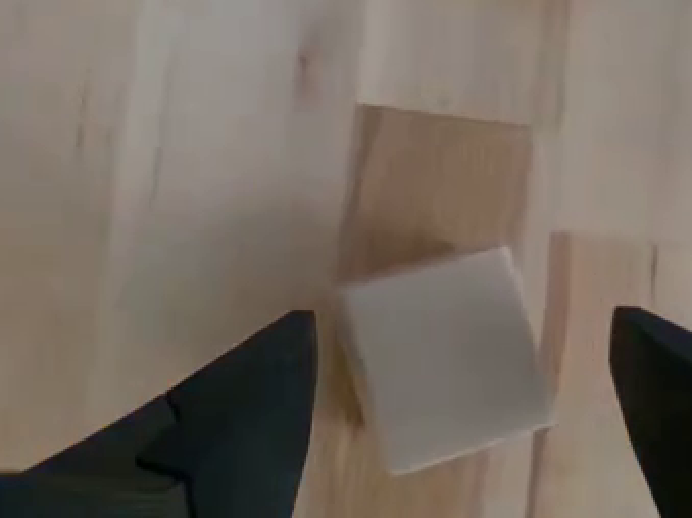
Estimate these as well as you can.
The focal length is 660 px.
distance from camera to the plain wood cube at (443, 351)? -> Around 4.2in
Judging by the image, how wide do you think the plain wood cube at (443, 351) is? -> Around 1.1in
